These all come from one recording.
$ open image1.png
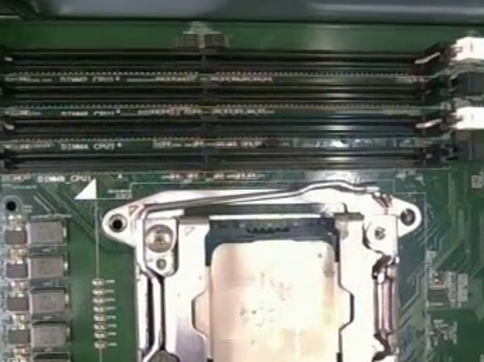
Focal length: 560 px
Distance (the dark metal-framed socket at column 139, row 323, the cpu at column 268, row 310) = 4.0 centimetres
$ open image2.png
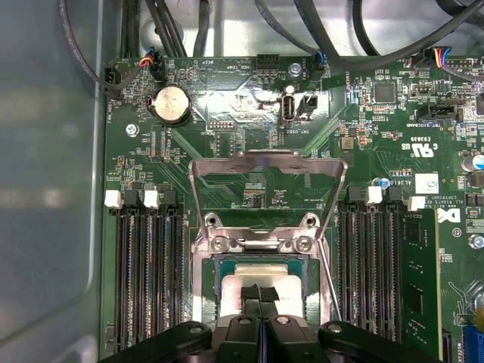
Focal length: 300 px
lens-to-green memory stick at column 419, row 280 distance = 14.5 centimetres
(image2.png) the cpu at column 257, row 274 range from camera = 16.1 centimetres
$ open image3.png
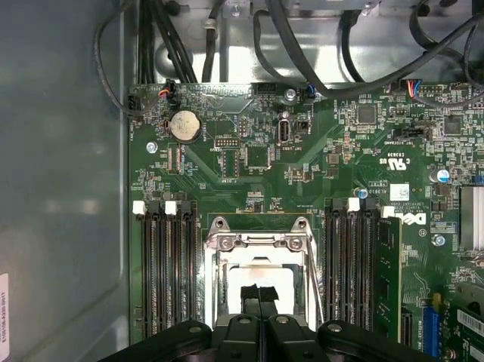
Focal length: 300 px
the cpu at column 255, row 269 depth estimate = 19.7 centimetres
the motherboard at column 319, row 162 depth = 20.4 centimetres
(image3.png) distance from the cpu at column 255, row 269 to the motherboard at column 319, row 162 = 8.4 centimetres
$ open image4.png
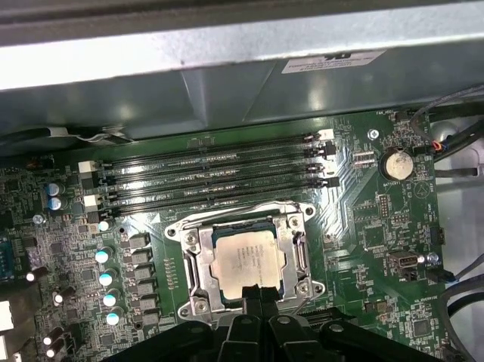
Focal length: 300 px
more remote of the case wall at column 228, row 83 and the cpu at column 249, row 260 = the cpu
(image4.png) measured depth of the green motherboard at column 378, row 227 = 21.4 centimetres
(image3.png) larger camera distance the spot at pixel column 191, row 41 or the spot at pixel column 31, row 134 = the spot at pixel column 191, row 41
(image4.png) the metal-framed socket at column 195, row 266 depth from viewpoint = 19.9 centimetres
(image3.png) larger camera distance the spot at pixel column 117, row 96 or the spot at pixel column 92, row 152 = the spot at pixel column 117, row 96
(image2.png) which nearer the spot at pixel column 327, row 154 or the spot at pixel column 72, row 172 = the spot at pixel column 72, row 172
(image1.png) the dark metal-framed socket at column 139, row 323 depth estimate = 16.6 centimetres
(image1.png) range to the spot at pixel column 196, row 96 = 17.8 centimetres
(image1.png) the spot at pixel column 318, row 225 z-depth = 18.1 centimetres
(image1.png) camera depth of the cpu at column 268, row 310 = 17.2 centimetres
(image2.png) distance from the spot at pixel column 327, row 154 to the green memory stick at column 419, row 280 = 8.0 centimetres
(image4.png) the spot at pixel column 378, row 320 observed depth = 21.8 centimetres
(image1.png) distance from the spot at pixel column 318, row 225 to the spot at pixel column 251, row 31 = 6.5 centimetres
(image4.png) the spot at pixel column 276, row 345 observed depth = 10.3 centimetres
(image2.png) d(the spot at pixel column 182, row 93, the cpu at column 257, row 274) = 10.9 centimetres
